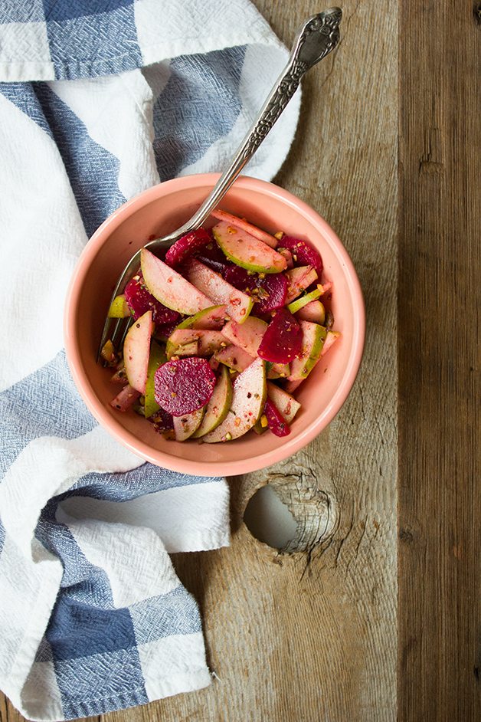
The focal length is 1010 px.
[INFO] the pink ceramic bowl width across: 14.0 cm.
[INFO] est. length of the diced fruit piece at column 243, row 404: 3.9 cm.
